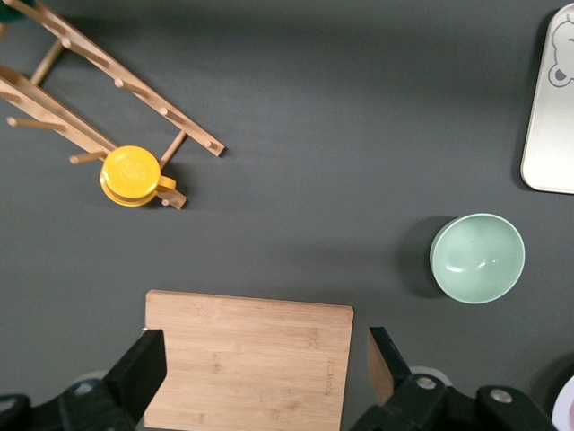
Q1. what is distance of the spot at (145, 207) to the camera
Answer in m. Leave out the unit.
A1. 0.541

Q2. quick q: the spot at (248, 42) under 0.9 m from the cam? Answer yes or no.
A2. Yes.

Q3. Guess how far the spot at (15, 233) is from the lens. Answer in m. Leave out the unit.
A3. 0.547

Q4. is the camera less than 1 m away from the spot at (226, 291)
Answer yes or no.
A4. Yes.

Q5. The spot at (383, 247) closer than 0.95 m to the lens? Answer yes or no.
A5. Yes.

